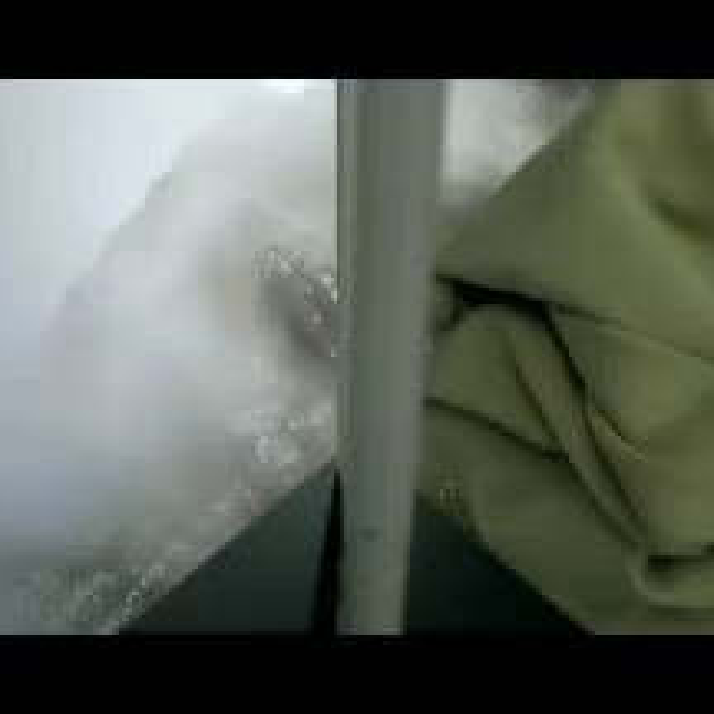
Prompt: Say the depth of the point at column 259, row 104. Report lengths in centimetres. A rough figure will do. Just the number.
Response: 46

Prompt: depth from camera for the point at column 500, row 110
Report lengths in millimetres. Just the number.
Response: 455

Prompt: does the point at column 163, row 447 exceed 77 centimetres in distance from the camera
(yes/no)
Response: No

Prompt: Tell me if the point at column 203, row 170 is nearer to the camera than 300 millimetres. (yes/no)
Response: No

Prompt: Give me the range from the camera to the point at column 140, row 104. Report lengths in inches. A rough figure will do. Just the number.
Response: 18

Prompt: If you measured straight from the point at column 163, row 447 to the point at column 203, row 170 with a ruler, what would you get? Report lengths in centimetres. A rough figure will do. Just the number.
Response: 17

